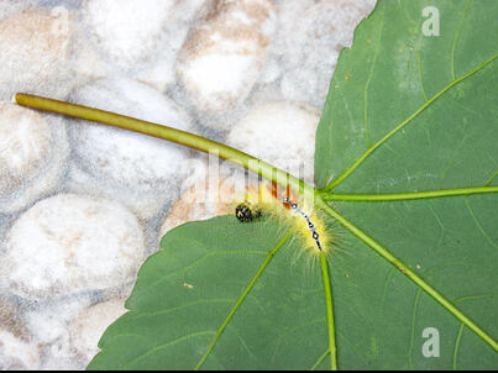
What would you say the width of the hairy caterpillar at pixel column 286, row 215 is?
0.7 cm
